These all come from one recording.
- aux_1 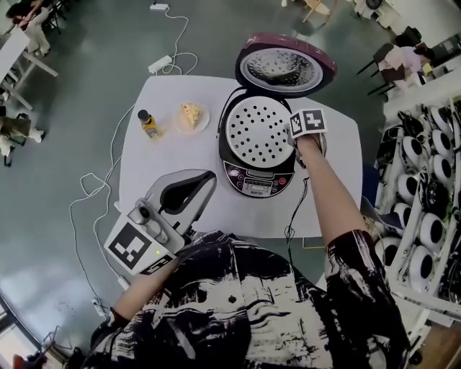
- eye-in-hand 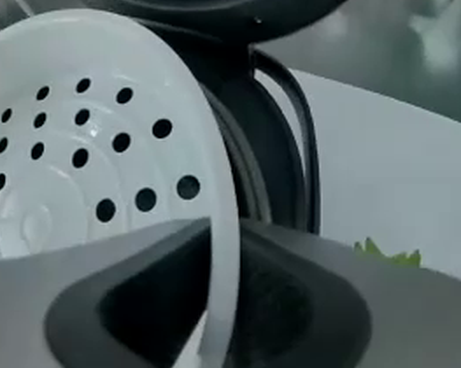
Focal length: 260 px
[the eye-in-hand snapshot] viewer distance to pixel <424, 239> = 291 mm
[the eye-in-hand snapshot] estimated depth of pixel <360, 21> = 1396 mm
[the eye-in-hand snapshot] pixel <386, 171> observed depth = 320 mm
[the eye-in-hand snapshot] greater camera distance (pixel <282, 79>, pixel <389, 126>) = pixel <389, 126>
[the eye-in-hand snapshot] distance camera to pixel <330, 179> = 324 mm
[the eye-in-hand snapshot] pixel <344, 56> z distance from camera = 1329 mm
